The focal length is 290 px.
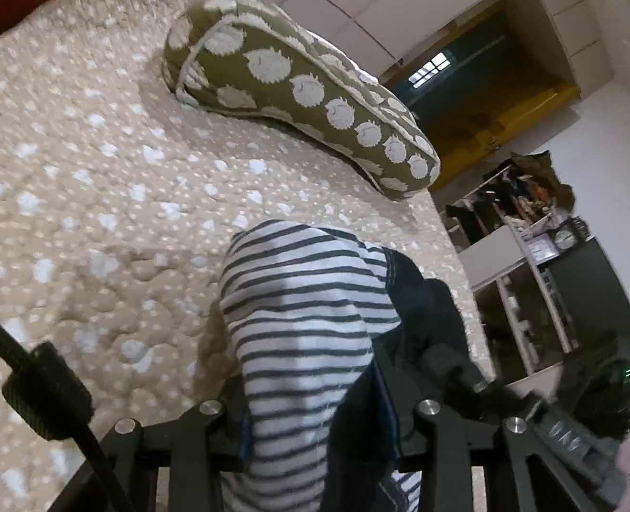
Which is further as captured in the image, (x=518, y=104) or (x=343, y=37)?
(x=518, y=104)

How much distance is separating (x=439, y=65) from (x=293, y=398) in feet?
11.419

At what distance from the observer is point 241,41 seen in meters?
0.195

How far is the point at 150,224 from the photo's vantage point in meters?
0.151

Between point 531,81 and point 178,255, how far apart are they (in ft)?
10.591

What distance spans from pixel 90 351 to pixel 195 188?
130 millimetres

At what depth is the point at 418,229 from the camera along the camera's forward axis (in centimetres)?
45.6

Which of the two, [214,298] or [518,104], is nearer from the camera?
[214,298]

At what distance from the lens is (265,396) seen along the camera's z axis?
81 millimetres

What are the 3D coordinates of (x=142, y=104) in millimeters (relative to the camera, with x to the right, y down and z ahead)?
(-145, -130, 193)

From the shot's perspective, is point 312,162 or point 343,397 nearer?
point 343,397

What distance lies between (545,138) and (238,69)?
277.7cm

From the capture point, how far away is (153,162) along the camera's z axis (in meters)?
0.174

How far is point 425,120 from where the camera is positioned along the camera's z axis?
294.1cm

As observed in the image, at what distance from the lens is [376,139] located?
1.092ft

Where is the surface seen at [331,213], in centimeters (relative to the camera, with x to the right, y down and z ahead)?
(1.6, -4.2, 29.2)

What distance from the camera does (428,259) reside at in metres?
0.418

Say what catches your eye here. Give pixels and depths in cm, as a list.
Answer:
- round clock (565, 238): 144.1 cm
